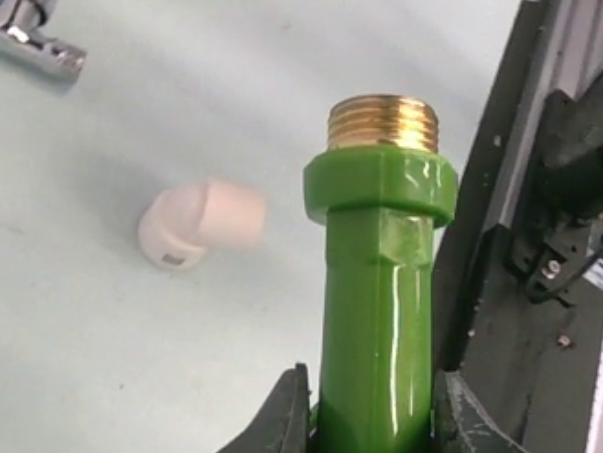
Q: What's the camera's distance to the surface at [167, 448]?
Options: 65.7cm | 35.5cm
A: 35.5cm
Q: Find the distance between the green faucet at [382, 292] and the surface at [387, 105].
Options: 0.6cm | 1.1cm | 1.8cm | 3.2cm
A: 3.2cm
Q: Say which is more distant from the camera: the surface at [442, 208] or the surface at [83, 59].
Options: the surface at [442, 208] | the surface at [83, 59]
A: the surface at [83, 59]
